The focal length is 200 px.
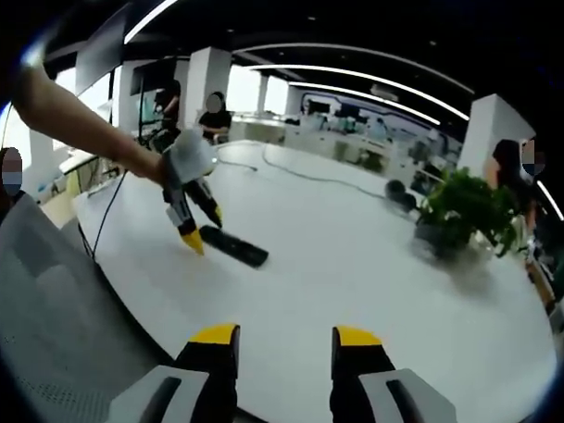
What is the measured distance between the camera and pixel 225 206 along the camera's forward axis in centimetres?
47.8

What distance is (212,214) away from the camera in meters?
0.355

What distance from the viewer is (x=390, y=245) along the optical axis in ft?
1.410

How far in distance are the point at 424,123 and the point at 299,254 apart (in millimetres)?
6580

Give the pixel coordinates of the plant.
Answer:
(463, 211)

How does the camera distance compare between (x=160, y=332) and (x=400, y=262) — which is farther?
(x=400, y=262)

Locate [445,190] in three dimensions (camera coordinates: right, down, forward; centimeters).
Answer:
(47.3, -7.7, 42.2)

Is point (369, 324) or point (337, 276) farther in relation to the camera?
point (337, 276)

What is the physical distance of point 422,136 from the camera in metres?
4.620

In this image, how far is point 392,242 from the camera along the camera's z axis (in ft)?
1.463

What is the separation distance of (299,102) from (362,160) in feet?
9.368

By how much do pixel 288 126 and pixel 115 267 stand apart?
291.7 centimetres

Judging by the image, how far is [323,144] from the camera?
260.2 centimetres

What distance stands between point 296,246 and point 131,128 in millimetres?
3976

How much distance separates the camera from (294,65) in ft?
13.537

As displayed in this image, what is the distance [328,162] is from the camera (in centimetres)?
105.6

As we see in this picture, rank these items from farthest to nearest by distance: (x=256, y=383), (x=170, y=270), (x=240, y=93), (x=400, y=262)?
1. (x=240, y=93)
2. (x=400, y=262)
3. (x=170, y=270)
4. (x=256, y=383)

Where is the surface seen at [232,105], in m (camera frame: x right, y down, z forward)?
(-1.272, -2.837, 4.527)
